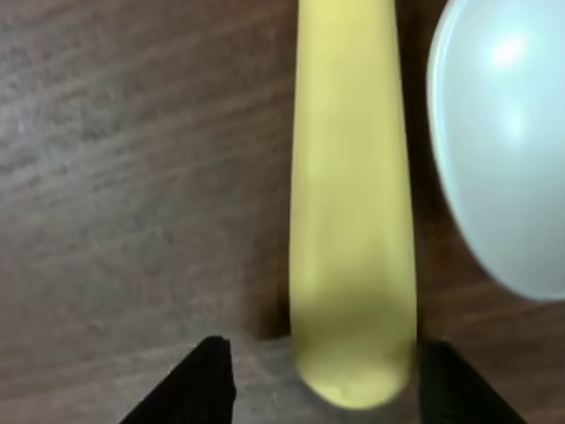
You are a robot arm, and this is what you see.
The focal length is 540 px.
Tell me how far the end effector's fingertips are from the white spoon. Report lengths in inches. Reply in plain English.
The distance from the fingertips to the white spoon is 2.5 inches.

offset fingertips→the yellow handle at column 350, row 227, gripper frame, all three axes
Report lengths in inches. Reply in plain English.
To bring the fingertips to the yellow handle, the gripper must move 0.2 inches to the right, 1.0 inches up and 0.2 inches forward.

